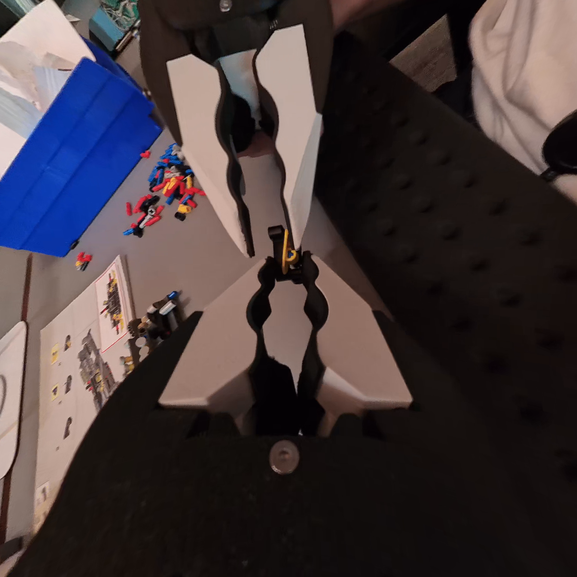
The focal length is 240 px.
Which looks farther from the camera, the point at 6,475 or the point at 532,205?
the point at 6,475

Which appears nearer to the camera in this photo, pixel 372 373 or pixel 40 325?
pixel 372 373

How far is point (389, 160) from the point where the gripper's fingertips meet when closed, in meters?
0.10

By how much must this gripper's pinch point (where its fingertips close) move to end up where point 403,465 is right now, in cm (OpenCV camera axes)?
(2.3, 5.0, -10.4)

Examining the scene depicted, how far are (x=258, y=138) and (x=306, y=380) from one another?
174mm

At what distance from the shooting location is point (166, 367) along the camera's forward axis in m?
0.07

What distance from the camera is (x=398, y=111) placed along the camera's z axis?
16.7cm

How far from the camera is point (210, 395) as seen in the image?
6.5cm

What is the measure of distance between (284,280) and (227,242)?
12.0 centimetres

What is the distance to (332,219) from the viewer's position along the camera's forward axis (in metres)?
0.18

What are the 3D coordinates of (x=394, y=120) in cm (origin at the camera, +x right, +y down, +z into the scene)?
(7.3, -11.5, 16.6)

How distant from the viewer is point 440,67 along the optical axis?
0.96m

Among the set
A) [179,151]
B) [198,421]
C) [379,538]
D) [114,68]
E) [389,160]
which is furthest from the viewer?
[114,68]

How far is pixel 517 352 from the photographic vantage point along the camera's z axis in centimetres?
11.0

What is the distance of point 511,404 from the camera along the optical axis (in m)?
0.11

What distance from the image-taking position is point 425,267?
13.6 cm

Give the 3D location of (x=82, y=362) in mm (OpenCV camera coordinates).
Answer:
(-252, 90, 296)

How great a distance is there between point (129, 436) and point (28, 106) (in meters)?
0.40

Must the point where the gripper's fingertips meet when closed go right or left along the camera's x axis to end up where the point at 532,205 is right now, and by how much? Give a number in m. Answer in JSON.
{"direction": "right", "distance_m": 0.122}

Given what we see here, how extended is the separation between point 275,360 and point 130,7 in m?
1.16

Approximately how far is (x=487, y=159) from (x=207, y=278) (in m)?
0.23

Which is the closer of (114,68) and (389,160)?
(389,160)

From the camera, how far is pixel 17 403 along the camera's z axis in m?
0.34

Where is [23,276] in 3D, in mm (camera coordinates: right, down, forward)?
(-501, -22, 458)

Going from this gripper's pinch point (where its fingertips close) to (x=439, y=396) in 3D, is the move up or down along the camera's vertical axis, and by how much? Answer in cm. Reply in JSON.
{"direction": "down", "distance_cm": 4.4}

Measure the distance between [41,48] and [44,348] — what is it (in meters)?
0.42

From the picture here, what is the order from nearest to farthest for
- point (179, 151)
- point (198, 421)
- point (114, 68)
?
point (198, 421)
point (179, 151)
point (114, 68)
